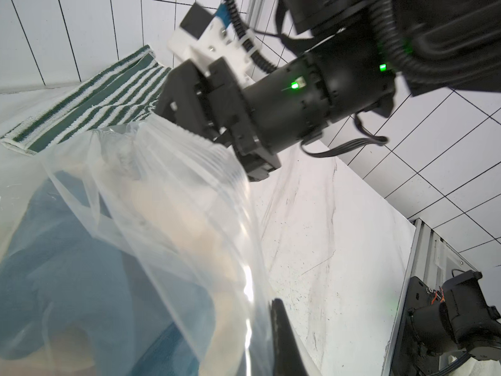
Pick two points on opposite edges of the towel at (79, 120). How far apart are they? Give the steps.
Physical size ≈ 32.6 cm
Edges: (24, 154), (168, 67)
Size in pixels = √((168 - 24)² + (154 - 67)²) = 168 px
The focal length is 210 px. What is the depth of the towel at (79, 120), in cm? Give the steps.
Depth = focal length × physical size / size in pixels = 210 × 32.6 / 168 = 40.8 cm
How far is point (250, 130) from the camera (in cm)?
13.8
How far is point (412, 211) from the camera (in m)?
0.58
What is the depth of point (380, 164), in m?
0.58
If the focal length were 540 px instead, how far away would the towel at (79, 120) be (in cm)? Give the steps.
Depth = focal length × physical size / size in pixels = 540 × 32.6 / 168 = 104.8 cm
